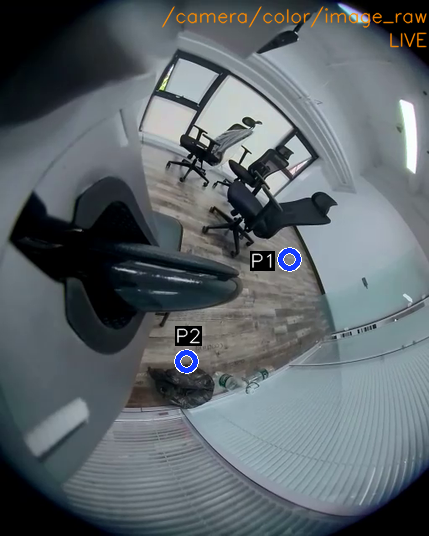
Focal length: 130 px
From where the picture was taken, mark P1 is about 1.9m away.
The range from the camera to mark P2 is 0.7m.
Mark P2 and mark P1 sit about 1.9m from each other.
